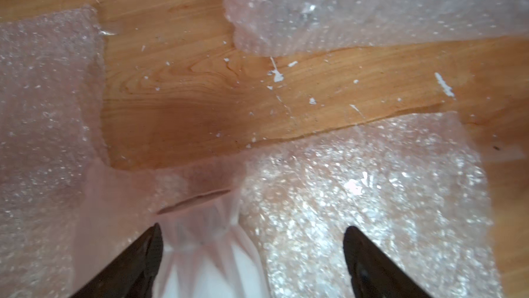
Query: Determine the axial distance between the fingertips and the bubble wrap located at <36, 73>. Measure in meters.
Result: about 0.149 meters
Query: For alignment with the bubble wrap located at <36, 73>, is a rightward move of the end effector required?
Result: no
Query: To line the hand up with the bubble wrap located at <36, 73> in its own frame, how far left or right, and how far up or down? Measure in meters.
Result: left by 0.232 meters; up by 0.037 meters
